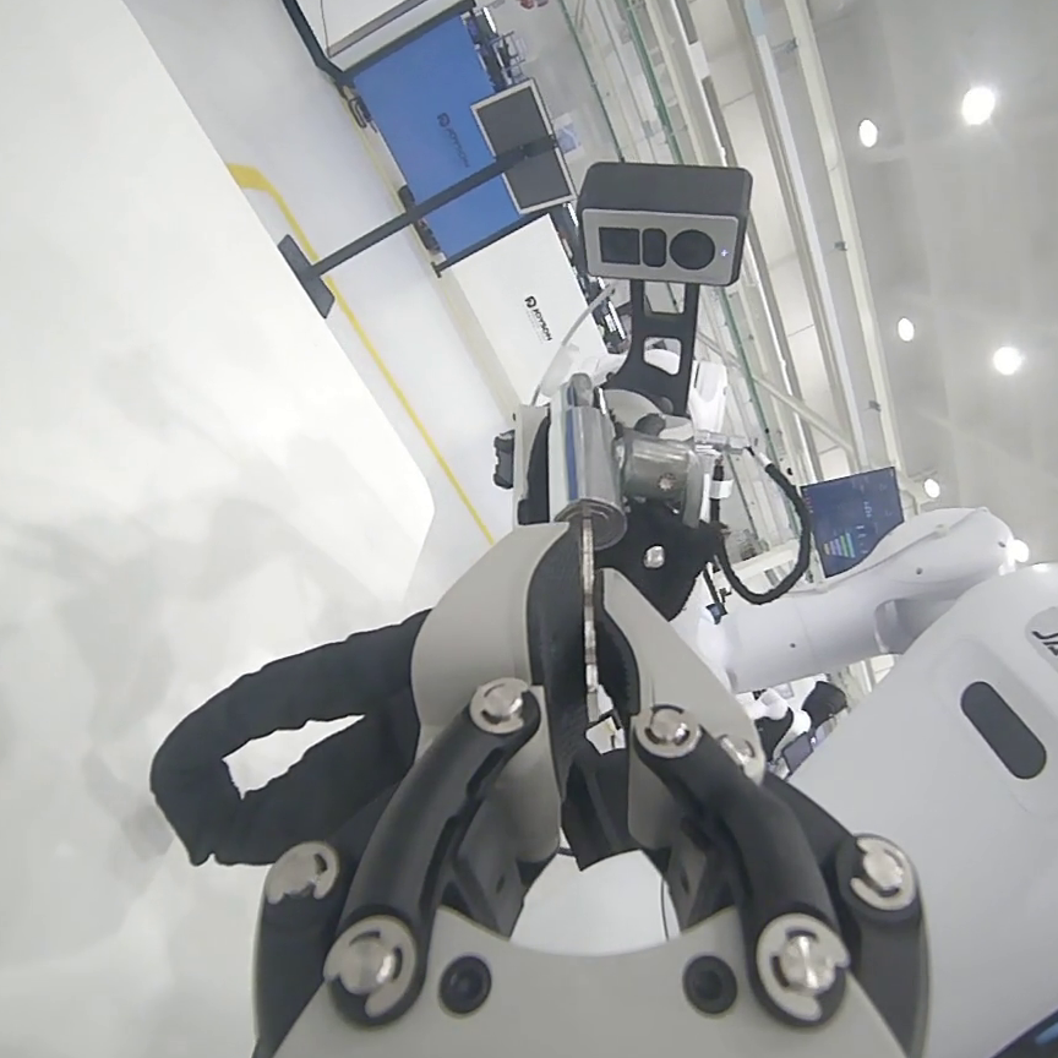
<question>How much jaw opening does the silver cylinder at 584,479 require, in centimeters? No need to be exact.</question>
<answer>Approx. 2 cm.</answer>
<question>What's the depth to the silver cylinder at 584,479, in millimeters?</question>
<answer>Approx. 152 mm.</answer>
